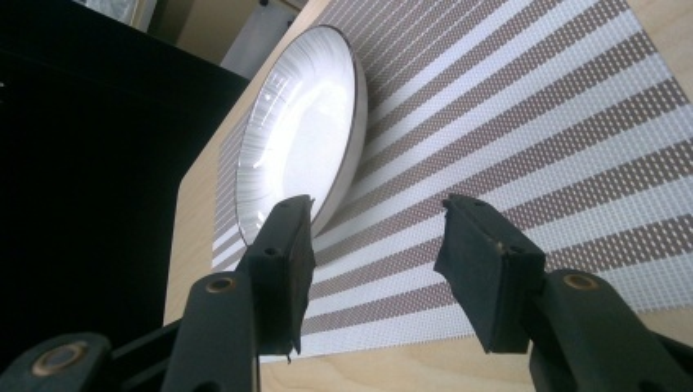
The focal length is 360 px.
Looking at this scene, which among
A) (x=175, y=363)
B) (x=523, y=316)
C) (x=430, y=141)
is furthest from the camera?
(x=430, y=141)

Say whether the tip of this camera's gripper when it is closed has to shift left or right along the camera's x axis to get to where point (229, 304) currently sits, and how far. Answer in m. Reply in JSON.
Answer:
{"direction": "left", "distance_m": 0.030}

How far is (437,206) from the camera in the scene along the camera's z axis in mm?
188

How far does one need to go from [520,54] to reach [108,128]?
1.47m

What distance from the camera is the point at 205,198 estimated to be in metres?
0.53

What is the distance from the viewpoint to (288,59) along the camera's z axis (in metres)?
0.32

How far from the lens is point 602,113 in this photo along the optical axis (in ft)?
0.44

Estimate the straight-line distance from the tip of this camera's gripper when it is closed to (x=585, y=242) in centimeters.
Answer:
8.4

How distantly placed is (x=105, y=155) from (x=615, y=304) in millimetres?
1500

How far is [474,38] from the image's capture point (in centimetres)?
19.0

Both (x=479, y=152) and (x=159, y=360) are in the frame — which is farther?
(x=479, y=152)

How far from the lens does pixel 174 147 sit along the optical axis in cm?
140.5

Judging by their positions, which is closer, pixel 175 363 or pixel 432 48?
pixel 175 363

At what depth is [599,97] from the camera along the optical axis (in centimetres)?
13.7

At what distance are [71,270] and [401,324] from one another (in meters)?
1.26

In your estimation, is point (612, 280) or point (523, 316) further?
point (612, 280)

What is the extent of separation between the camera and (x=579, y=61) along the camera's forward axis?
0.15m

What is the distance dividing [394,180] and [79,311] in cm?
123.9

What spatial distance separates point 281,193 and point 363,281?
133 mm

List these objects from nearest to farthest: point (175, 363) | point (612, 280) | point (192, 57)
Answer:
point (175, 363), point (612, 280), point (192, 57)

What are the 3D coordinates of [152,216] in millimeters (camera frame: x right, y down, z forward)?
(-703, 75, 1288)

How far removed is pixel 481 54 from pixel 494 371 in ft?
0.50

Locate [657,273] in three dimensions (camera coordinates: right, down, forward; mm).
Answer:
(101, 25, 114)

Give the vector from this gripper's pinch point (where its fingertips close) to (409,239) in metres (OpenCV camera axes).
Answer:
(0.027, 0.018, 0.087)

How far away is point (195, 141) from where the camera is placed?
56.71 inches

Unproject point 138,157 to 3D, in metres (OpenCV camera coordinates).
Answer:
(-0.772, -0.142, 1.314)

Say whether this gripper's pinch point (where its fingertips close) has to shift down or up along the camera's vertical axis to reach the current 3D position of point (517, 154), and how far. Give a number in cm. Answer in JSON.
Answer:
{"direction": "up", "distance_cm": 2.5}
